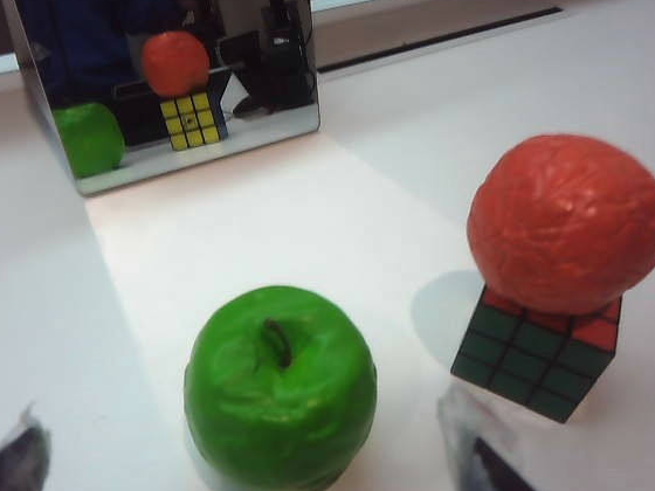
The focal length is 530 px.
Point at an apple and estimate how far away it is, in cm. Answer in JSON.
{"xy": [280, 389], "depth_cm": 19.3}
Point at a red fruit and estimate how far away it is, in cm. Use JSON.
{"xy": [564, 237], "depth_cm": 19.4}
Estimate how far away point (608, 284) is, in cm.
19.7
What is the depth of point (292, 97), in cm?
42.1
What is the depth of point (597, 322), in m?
0.231
